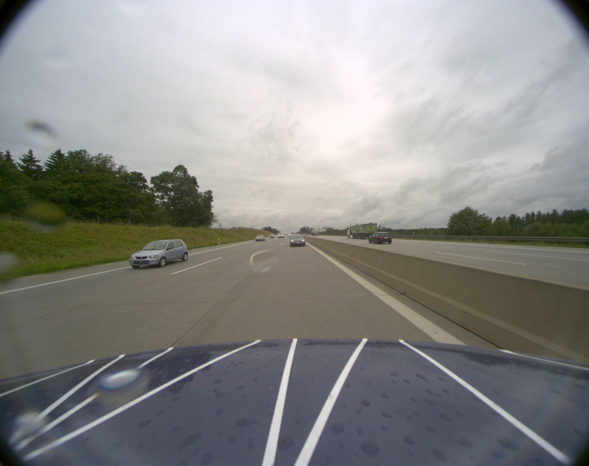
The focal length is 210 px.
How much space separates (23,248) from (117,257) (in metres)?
5.10

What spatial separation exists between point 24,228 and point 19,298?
14690 mm

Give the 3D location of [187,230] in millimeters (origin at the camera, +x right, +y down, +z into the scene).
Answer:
(-20185, -962, 38510)

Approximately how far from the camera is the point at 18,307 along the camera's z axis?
539cm

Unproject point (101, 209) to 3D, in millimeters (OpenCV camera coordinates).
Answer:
(-28370, -3785, 30176)

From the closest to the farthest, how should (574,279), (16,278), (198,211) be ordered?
1. (574,279)
2. (16,278)
3. (198,211)

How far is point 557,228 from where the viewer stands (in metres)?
59.9

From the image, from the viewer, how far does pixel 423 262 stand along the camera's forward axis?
1140 centimetres

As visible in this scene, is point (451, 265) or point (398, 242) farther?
point (398, 242)

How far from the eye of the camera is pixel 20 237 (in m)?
14.4

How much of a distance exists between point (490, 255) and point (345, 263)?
10.6m

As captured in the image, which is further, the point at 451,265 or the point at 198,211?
the point at 198,211

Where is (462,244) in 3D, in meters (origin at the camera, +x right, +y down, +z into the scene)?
(18.55, 0.97, 22.95)

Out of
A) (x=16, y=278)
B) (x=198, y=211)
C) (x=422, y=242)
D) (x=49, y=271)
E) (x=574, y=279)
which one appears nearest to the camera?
(x=574, y=279)

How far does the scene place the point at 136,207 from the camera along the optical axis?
1341 inches

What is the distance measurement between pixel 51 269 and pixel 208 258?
7790 mm

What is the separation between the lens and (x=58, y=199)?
2641 centimetres

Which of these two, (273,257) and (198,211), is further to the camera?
(198,211)

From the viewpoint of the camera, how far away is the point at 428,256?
14.1m

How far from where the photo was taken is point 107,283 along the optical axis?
26.0ft

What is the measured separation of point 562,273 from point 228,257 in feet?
55.5

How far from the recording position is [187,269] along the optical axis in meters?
10.5

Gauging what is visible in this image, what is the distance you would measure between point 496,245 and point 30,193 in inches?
1992
